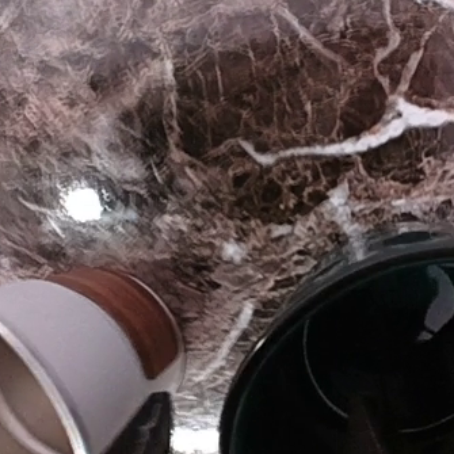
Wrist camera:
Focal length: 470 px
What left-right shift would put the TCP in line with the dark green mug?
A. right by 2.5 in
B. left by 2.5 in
A
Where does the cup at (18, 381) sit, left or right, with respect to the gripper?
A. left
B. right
A
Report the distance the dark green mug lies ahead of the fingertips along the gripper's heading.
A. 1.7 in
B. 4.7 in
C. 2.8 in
A
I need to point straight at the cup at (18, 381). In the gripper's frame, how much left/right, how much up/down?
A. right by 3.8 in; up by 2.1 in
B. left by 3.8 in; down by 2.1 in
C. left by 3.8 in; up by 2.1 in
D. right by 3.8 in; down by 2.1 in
B
